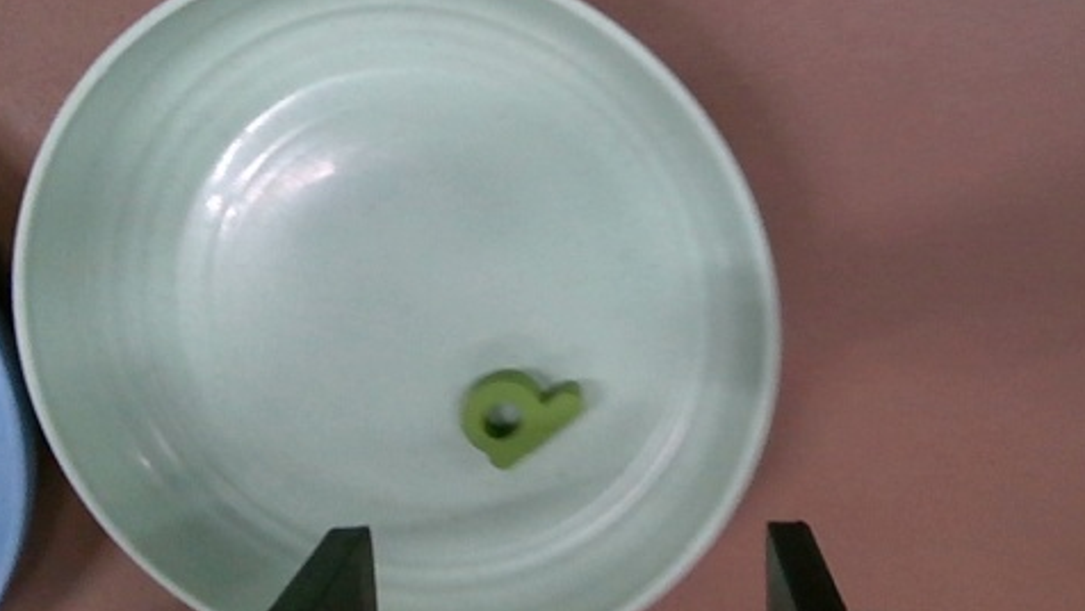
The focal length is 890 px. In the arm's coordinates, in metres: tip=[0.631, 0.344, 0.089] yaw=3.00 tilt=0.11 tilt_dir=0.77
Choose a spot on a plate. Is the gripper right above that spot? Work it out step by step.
Plate: pixel (363, 181)
Where the gripper would land: (608, 379)
Gap right in the image ≈ -0.067 m
Gap up in the image ≈ 0.057 m
Image right, in the arm's axes = (cos(yaw), sin(yaw)) = (cos(3.00), sin(3.00)) = (-0.990, 0.141)
Image up, in the arm's axes = (-sin(yaw), cos(yaw)) = (-0.141, -0.990)
Move = gap right · image right + gap up · image up = -0.067 · (-0.990, 0.141) + 0.057 · (-0.141, -0.990) = (0.058, -0.066) m
New position = tip + move = (0.631, 0.344) + (0.058, -0.066) = (0.689, 0.278) m
Distance to move = √(0.058² + (-0.066)²) = 0.088 m
Lined up (within 0.02 m)? 0.088 ≥ 0.02, so no
